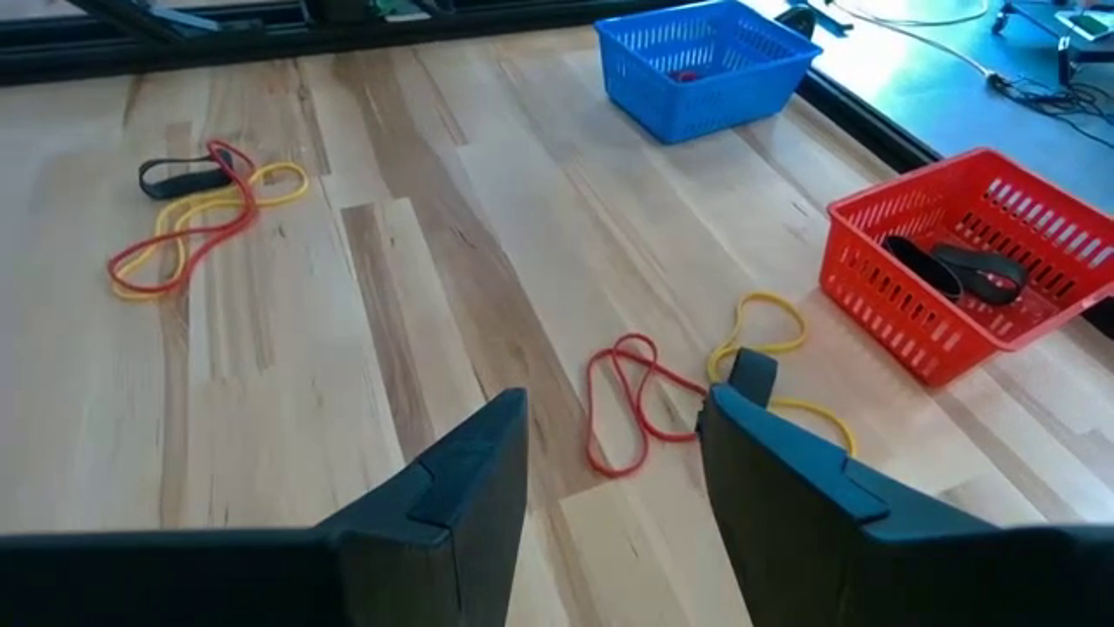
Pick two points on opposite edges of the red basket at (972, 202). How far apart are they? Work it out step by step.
Real size ≈ 15.3 cm
Opposite edges: (847, 313), (1080, 202)
Size in the image = √((1080 − 847)² + (313 − 202)²) = 258 px
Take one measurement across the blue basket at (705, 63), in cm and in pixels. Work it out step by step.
Real size ≈ 17.0 cm
Opposite edges: (605, 87), (820, 49)
Size in the image = √((820 − 605)² + (87 − 49)²) = 218 px
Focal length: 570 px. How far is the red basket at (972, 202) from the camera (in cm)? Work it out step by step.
Distance from the camera = focal length × real size / size in the image = 570 × 15.3 / 258 = 33.8 cm
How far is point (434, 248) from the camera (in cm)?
34.6
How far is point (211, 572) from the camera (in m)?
0.034
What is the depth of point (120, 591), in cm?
3.4
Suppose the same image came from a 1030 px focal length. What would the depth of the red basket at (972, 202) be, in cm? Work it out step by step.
Distance from the camera = focal length × real size / size in the image = 1030 × 15.3 / 258 = 61.1 cm
